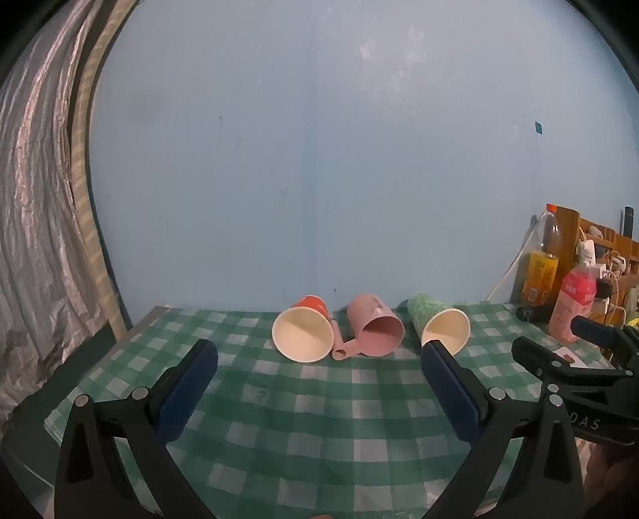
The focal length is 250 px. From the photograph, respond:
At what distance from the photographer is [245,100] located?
1.184 ft

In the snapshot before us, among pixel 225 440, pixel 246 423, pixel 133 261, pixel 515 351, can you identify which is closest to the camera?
pixel 515 351

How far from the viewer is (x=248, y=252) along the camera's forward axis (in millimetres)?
457

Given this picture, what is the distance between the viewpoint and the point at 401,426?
0.751 ft

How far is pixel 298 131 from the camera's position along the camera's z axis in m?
0.39

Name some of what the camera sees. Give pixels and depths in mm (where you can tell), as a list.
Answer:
- pink handled mug (374,329): 399 mm
- green patterned paper cup (437,321)
- orange paper cup (304,329): 369 mm
- green checked tablecloth (320,419): 246 mm

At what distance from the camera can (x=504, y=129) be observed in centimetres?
36.3

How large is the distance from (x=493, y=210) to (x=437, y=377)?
1.696ft

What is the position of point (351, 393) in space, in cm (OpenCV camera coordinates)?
(4.3, 16.0, 28.6)

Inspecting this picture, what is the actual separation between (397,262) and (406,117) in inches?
11.28

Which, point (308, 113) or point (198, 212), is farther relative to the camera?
point (198, 212)

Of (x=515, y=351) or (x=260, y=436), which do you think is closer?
(x=515, y=351)

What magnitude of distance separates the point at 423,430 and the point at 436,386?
0.683ft

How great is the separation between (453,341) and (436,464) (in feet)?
0.74

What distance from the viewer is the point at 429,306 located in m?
0.36

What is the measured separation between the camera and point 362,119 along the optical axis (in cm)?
37.8

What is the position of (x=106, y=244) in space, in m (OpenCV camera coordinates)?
(-0.526, -0.061, 0.443)

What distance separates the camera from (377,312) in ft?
1.15
